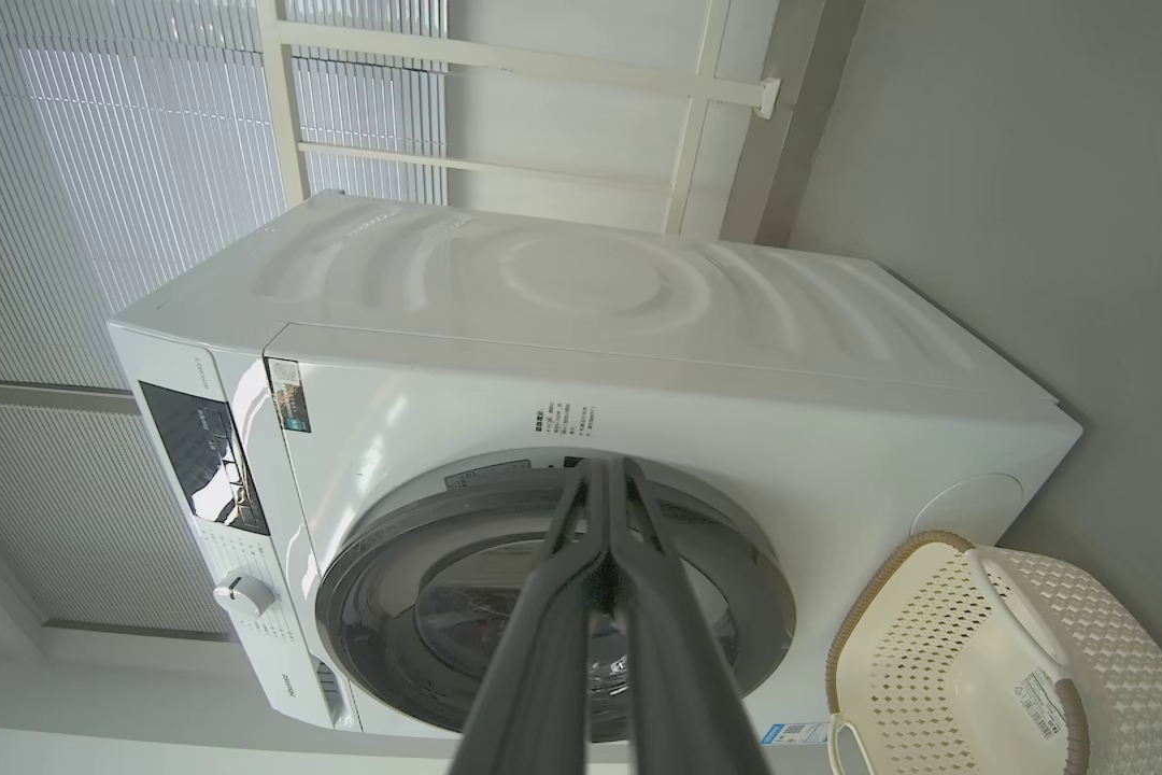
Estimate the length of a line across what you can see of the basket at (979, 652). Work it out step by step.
Real size ≈ 28.4 cm
Edges: (831, 652), (1161, 652)
Apparent size = 1161 - 831 = 330 px
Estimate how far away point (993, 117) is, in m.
0.59
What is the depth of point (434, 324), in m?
0.44
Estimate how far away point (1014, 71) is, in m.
0.57
